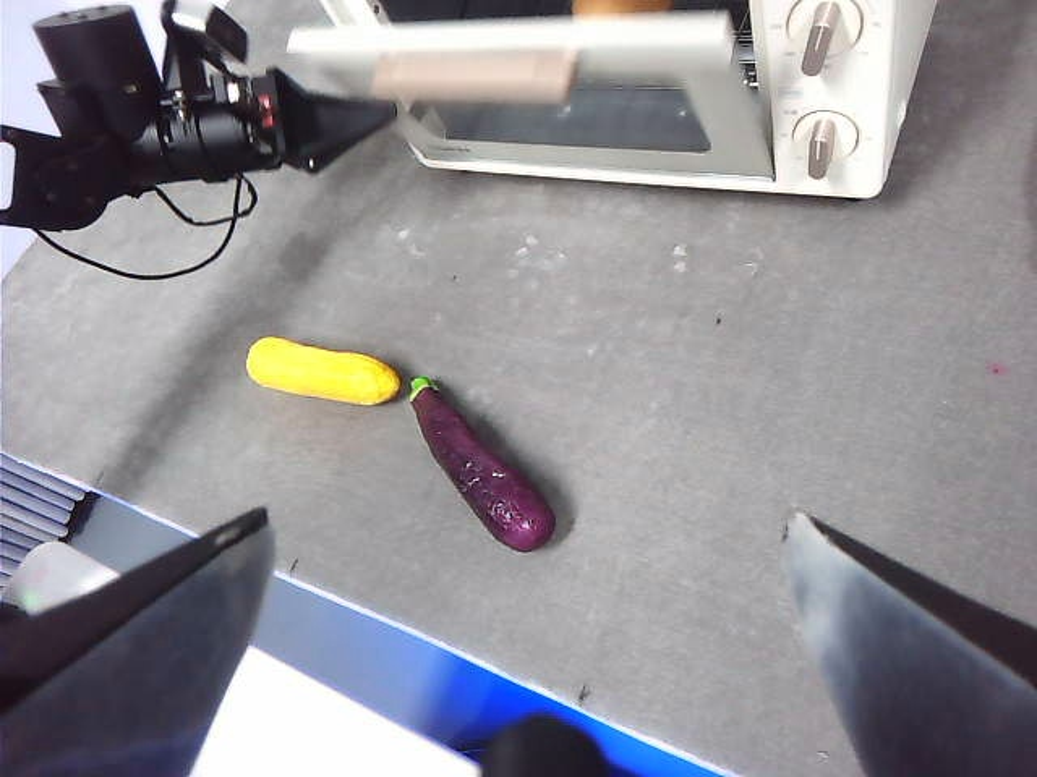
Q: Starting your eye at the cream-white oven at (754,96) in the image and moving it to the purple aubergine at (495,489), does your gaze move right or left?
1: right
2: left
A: 2
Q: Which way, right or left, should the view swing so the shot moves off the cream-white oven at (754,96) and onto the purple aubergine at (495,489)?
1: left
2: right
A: 1
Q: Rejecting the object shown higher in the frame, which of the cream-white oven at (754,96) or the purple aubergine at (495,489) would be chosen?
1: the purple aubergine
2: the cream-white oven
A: 1
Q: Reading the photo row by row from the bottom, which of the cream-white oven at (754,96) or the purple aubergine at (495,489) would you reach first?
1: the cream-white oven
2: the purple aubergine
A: 2
